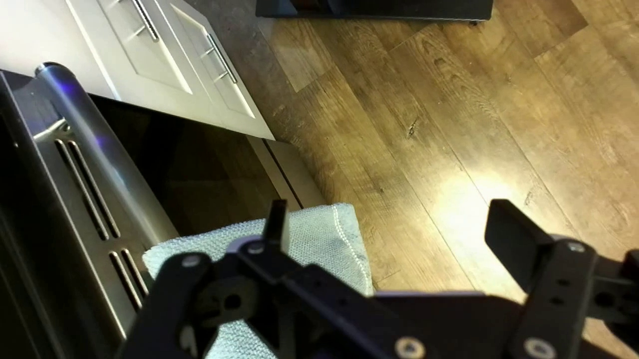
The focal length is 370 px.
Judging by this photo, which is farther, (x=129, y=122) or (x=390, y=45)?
(x=390, y=45)

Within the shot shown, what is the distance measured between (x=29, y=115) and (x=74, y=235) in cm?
12.6

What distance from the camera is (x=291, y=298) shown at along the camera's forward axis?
9.1cm

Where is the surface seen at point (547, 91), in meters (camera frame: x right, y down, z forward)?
(0.622, -0.246, 1.012)

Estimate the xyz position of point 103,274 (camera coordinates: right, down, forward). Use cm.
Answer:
(-19.0, 8.2, 31.8)

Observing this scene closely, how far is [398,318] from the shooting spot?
7.8 cm

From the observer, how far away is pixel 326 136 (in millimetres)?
1159

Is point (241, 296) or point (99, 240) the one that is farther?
point (99, 240)

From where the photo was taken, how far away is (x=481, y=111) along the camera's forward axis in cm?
105.2

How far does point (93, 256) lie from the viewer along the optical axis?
319mm

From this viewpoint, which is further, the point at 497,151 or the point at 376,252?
the point at 376,252

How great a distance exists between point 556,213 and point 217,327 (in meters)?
1.129

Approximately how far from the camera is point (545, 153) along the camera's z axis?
3.337ft

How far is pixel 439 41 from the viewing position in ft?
3.524

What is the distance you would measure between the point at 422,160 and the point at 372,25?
44.2 cm

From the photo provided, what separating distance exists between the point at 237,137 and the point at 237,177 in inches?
5.68

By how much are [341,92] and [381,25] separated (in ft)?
0.762

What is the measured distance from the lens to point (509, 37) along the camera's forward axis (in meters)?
1.030

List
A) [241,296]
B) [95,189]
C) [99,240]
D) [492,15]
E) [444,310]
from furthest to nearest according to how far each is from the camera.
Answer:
[492,15] > [95,189] > [99,240] > [241,296] > [444,310]

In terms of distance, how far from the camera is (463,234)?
1.073 metres

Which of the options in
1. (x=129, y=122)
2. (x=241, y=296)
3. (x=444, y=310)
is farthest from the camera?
(x=129, y=122)

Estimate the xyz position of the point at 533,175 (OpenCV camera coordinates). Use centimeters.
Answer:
(59.3, -1.4, 102.5)

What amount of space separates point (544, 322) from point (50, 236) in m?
0.347
